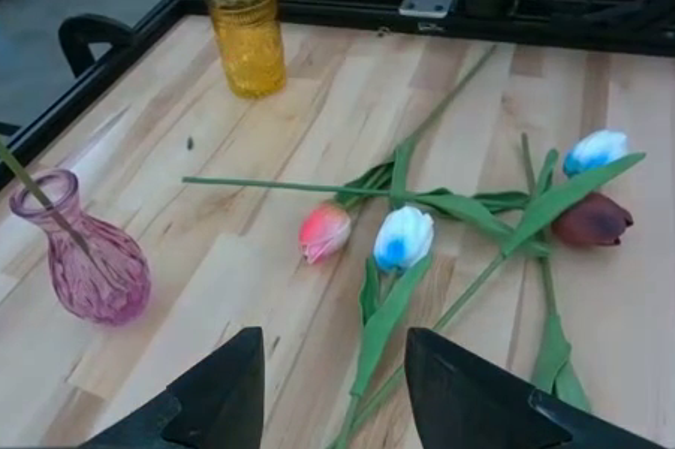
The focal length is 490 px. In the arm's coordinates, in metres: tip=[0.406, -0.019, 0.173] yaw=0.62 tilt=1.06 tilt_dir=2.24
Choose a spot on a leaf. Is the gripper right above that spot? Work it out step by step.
Leaf: at (386, 316)
Where the gripper would land: below the picture
Gap right in the picture ≈ 0.035 m
Gap up in the picture ≈ 0.115 m
Picture right, in the arm's axes = (cos(yaw), sin(yaw)) = (cos(0.62), sin(0.62)) = (0.814, 0.581)
Picture up, in the arm's axes = (-sin(yaw), cos(yaw)) = (-0.581, 0.814)
Move = gap right × picture right + gap up × picture up = 0.035 × (0.814, 0.581) + 0.115 × (-0.581, 0.814) = (-0.038, 0.114) m
Target = tip + move = (0.406, -0.019) + (-0.038, 0.114) = (0.368, 0.095) m
Distance to move = √((-0.038)² + 0.114²) = 0.120 m
Lined up (within 0.02 m)? 0.120 ≥ 0.02, so no
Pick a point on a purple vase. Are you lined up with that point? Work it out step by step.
Purple vase: at (101, 280)
Where the gripper would land: below the picture
Gap right in the picture ≈ -0.139 m
Gap up in the picture ≈ 0.130 m
Picture right, in the arm's axes = (cos(yaw), sin(yaw)) = (cos(0.62), sin(0.62)) = (0.814, 0.581)
Picture up, in the arm's axes = (-sin(yaw), cos(yaw)) = (-0.581, 0.814)
Move = gap right × picture right + gap up × picture up = -0.139 × (0.814, 0.581) + 0.130 × (-0.581, 0.814) = (-0.189, 0.025) m
Target = tip + move = (0.406, -0.019) + (-0.189, 0.025) = (0.217, 0.006) m
Distance to move = √((-0.189)² + 0.025²) = 0.191 m
Lined up (within 0.02 m)? 0.191 ≥ 0.02, so no
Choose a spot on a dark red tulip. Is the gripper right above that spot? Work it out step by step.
Dark red tulip: at (593, 223)
Where the gripper would land: below the picture
Gap right in the picture ≈ 0.172 m
Gap up in the picture ≈ 0.167 m
Picture right, in the arm's axes = (cos(yaw), sin(yaw)) = (cos(0.62), sin(0.62)) = (0.814, 0.581)
Picture up, in the arm's axes = (-sin(yaw), cos(yaw)) = (-0.581, 0.814)
Move = gap right × picture right + gap up × picture up = 0.172 × (0.814, 0.581) + 0.167 × (-0.581, 0.814) = (0.043, 0.236) m
Target = tip + move = (0.406, -0.019) + (0.043, 0.236) = (0.449, 0.217) m
Distance to move = √(0.043² + 0.236²) = 0.240 m
Lined up (within 0.02 m)? 0.240 ≥ 0.02, so no
